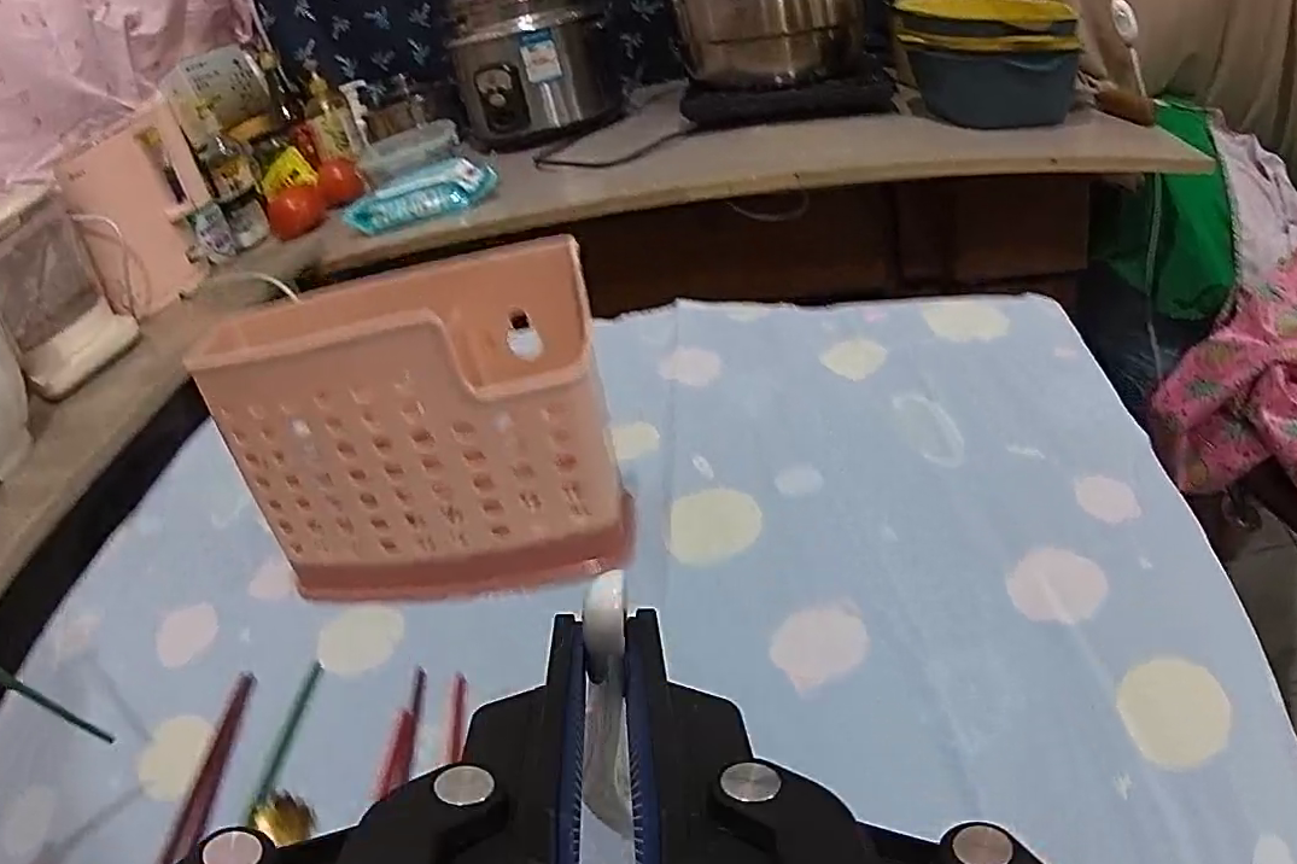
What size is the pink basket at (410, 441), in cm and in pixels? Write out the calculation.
Real size ≈ 16.2 cm
Edge pixels: (375, 277), (444, 598)
Apparent size = √((444 − 375)² + (598 − 277)²) = 328 px
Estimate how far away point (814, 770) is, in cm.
24.9
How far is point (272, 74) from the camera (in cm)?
114.8
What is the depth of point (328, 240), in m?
0.920
